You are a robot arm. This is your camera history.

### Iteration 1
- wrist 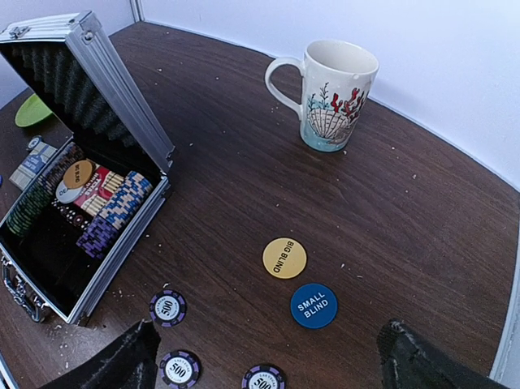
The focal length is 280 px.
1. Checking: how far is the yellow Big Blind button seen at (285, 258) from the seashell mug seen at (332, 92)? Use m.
0.196 m
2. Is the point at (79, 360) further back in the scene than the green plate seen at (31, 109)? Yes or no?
no

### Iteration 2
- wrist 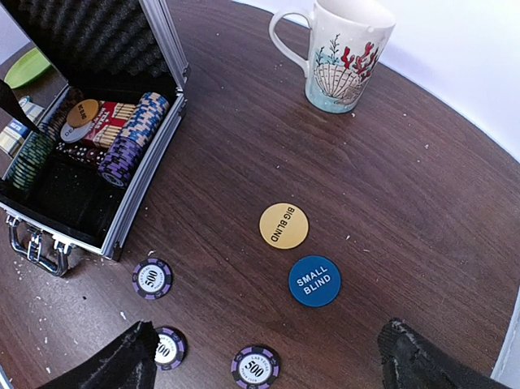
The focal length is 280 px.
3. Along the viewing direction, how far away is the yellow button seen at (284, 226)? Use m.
0.267 m
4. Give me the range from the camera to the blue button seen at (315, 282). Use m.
0.242 m
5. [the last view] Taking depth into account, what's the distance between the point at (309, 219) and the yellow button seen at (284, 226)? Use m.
0.028 m

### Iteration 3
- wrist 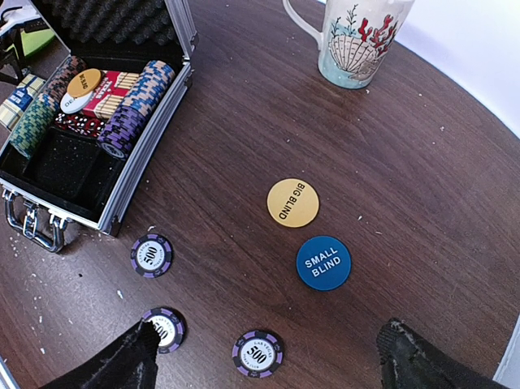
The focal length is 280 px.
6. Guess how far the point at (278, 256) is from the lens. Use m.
0.234 m
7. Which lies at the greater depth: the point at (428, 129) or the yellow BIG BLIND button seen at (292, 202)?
the point at (428, 129)
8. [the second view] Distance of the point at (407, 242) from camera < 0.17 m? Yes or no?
no
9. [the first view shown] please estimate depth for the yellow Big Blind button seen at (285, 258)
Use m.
0.294 m
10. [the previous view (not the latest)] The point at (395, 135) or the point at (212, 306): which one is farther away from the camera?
the point at (395, 135)
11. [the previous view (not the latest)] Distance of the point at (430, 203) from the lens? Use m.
0.289 m
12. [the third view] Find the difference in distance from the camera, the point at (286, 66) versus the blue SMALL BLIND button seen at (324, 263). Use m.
0.099 m
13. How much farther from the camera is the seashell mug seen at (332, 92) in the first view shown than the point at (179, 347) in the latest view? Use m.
0.100 m
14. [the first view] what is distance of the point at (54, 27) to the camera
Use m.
0.138 m
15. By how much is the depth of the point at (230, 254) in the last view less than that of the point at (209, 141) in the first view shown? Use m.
0.163 m
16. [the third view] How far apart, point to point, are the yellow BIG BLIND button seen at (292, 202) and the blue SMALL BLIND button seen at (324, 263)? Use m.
0.061 m
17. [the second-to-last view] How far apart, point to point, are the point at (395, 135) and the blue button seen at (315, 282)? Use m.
0.225 m
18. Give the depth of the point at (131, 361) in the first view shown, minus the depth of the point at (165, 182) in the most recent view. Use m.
-0.186 m
